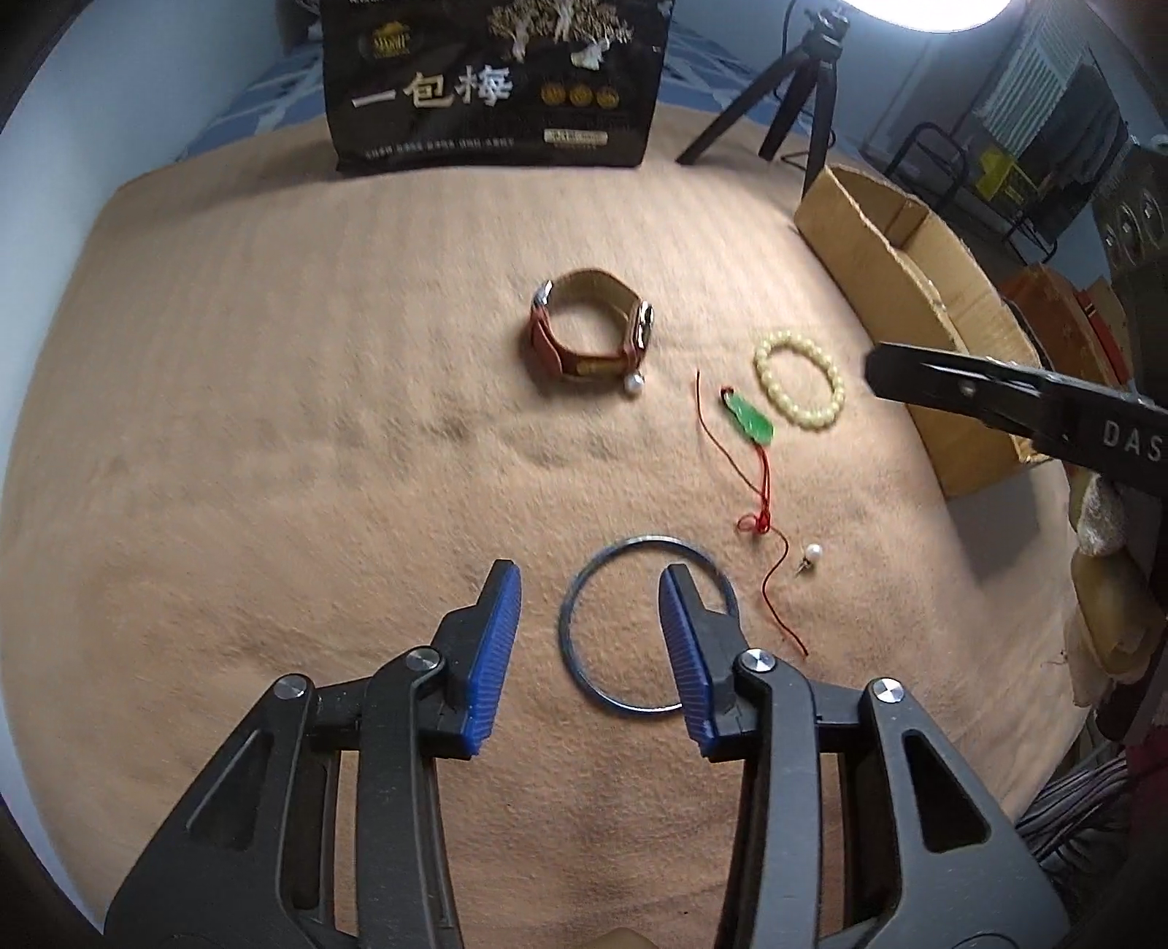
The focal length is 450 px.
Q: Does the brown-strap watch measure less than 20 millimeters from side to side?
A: No
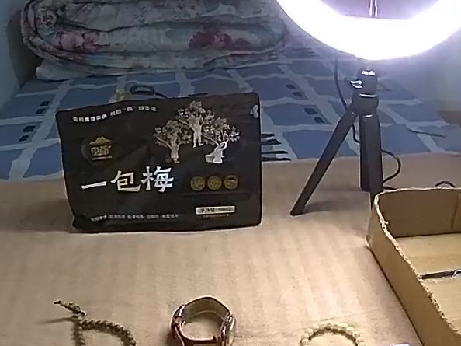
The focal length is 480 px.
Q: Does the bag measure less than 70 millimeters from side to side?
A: No
